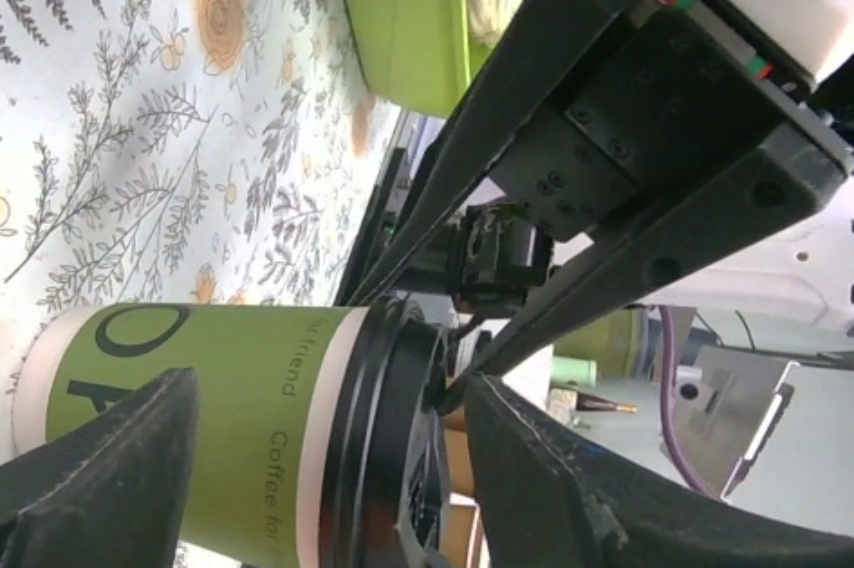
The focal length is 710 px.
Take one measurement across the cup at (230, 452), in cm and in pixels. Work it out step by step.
True size: about 7.0 cm
Endpoints: (228, 306), (233, 557)
Apparent size = sqrt((233 - 228)^2 + (557 - 306)^2) = 251 px
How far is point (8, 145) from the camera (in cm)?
19.5
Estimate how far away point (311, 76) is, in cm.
41.0
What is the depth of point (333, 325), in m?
0.190
